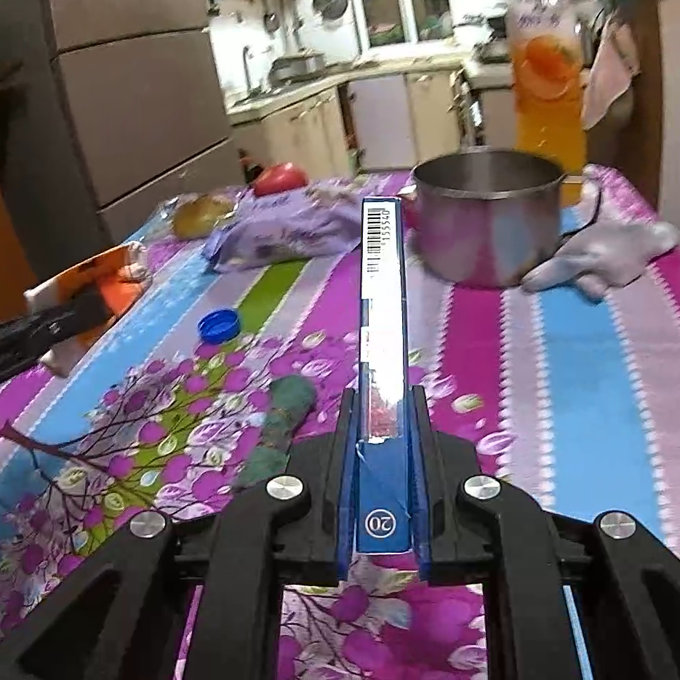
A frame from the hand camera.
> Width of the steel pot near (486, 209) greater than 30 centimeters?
no
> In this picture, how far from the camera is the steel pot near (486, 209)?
approximately 340 millimeters
